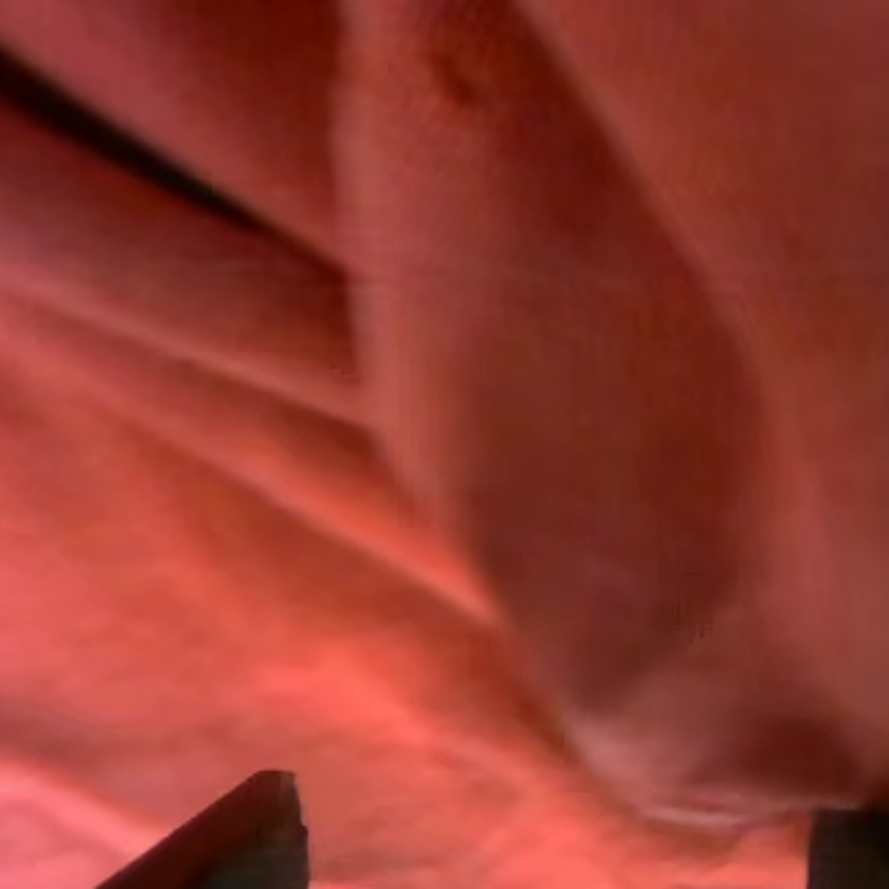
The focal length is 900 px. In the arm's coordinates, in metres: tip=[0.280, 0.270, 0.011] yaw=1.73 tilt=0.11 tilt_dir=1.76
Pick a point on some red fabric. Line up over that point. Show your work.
Red fabric: pixel (218, 535)
Where the gripper would land: (538, 702)
Gap right in the image ~ -0.037 m
Gap up in the image ~ 0.024 m
Image right, in the arm's axes = (cos(yaw), sin(yaw)) = (cos(1.73), sin(1.73)) = (-0.159, 0.987)
Image up, in the arm's axes = (-sin(yaw), cos(yaw)) = (-0.987, -0.159)
Move = gap right * image right + gap up * image up = -0.037 * (-0.159, 0.987) + 0.024 * (-0.987, -0.159) = (-0.018, -0.040) m
Goal = tip + move = (0.280, 0.270) + (-0.018, -0.040) = (0.262, 0.230) m
Distance to move = sqrt((-0.018)**2 + (-0.040)**2) = 0.044 m
Lined up already (within 0.02 m)? 0.044 >= 0.02, so no
